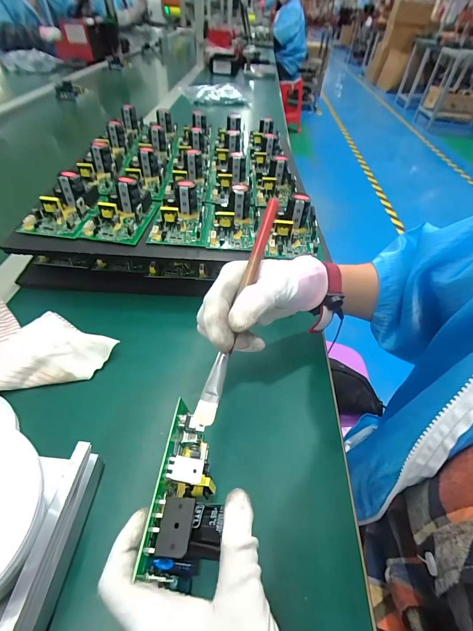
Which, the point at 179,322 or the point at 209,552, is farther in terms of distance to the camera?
the point at 179,322

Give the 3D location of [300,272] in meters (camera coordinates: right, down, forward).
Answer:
(0.059, -0.039, 0.278)

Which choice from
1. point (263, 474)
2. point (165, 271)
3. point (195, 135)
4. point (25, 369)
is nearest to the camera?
point (263, 474)

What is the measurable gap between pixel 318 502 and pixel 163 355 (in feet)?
0.69

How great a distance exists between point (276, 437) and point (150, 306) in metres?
0.23

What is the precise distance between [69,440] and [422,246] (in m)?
0.38

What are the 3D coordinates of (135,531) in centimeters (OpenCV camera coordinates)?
(-5.9, 12.6, 17.9)

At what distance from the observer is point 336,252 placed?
229.1cm

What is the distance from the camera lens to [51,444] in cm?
27.1

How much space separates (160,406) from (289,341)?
17.2 centimetres

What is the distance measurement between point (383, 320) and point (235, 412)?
0.631ft

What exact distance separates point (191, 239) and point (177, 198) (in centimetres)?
6.9

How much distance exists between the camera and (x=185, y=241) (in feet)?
1.27

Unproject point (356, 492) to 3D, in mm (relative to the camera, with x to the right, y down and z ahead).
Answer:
(117, 172, 297)

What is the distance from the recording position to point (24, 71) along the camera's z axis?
51.64 inches

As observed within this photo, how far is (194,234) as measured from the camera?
396 mm

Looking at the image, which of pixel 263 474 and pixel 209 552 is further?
pixel 263 474

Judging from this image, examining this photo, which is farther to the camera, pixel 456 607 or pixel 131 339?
pixel 131 339

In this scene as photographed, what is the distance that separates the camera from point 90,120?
120.2 cm

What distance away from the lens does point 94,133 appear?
1.25 m

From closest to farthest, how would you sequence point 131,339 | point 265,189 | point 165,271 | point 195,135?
point 131,339 → point 165,271 → point 265,189 → point 195,135

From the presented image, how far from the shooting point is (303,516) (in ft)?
0.82

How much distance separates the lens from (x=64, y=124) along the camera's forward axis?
1137 millimetres
